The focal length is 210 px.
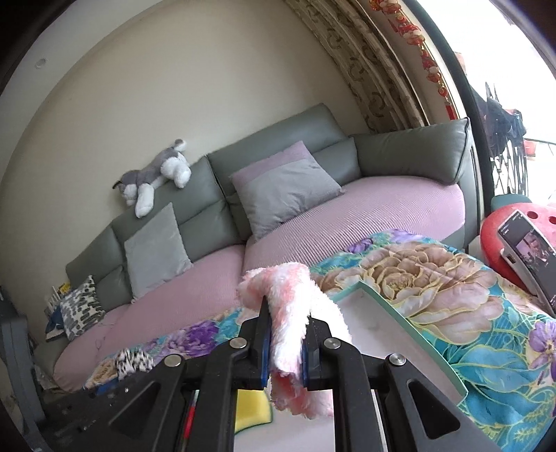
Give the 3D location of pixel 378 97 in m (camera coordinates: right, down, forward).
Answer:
(0.646, -0.988, 1.059)

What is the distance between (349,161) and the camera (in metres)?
1.024

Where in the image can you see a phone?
(532, 257)

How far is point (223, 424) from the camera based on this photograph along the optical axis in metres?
0.040

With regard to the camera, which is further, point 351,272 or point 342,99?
point 342,99

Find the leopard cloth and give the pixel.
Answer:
(133,362)

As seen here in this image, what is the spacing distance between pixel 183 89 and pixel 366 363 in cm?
169.7

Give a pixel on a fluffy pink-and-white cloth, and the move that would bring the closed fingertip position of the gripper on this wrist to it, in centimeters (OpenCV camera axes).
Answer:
[290, 296], offset (0.3, -1.1, -2.5)

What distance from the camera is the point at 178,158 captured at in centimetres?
104.9

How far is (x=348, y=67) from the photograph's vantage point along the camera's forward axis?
105.2 cm

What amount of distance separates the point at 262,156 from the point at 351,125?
2.599 ft

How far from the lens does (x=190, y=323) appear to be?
1.645ft

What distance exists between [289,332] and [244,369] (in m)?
0.026

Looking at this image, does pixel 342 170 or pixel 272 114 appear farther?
pixel 272 114

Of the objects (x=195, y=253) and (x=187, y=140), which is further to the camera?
(x=187, y=140)

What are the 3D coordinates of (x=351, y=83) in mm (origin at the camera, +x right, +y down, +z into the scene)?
(504, -1178, 1163)

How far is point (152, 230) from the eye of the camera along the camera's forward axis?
96.7cm

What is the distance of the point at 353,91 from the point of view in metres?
1.215

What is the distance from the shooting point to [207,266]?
2.767ft

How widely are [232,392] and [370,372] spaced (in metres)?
0.049
